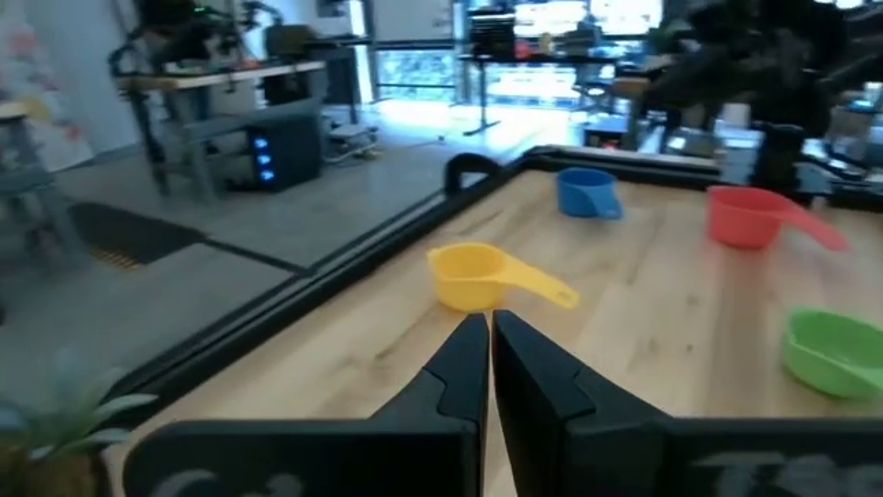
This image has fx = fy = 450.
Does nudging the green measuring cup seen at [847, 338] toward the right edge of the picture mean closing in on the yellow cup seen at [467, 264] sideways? no
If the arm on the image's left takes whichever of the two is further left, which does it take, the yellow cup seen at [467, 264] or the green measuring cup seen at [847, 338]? the yellow cup
